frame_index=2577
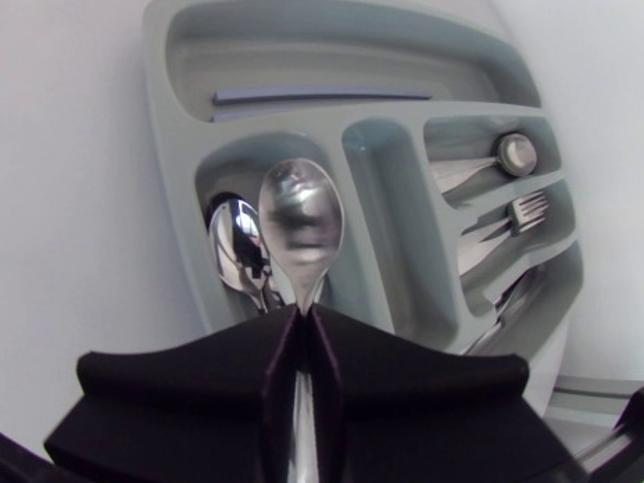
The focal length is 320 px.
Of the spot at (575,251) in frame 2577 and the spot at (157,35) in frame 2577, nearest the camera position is the spot at (157,35) in frame 2577.
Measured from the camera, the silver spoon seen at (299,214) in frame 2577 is 3.8 inches away.
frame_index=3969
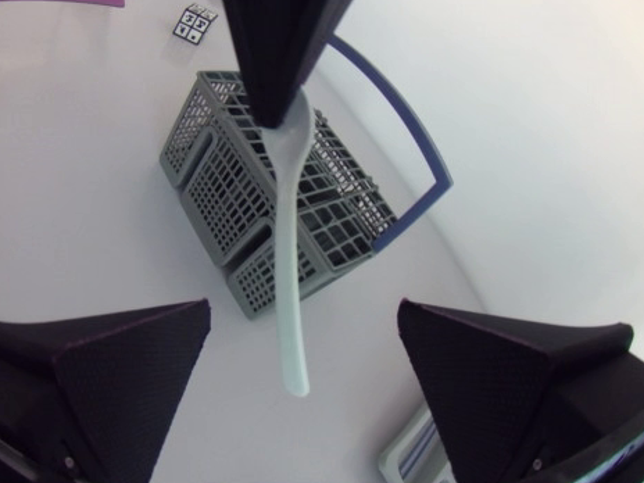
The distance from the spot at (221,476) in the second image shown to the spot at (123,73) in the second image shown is 19.2 inches.
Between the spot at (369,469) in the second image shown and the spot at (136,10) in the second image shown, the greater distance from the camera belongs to the spot at (136,10) in the second image shown.
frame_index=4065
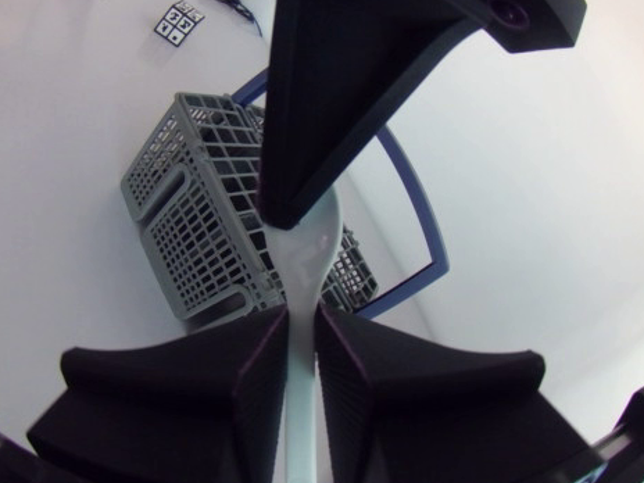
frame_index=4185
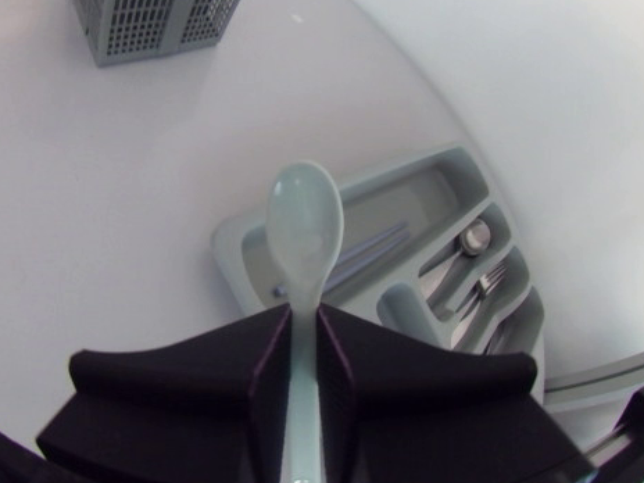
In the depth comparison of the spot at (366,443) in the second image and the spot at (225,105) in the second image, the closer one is the spot at (225,105) in the second image.
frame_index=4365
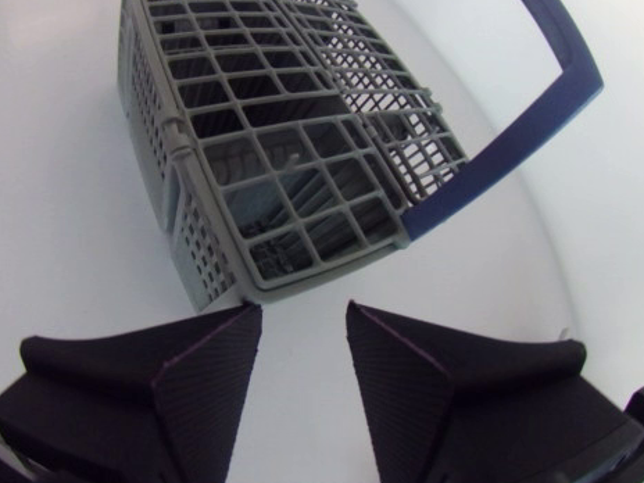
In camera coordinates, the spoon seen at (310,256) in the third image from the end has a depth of 4.0 inches.
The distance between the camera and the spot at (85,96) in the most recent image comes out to 7.1 inches.
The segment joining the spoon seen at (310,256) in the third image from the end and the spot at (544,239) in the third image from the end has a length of 28.3 inches.
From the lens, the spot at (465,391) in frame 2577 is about 1.6 inches away.
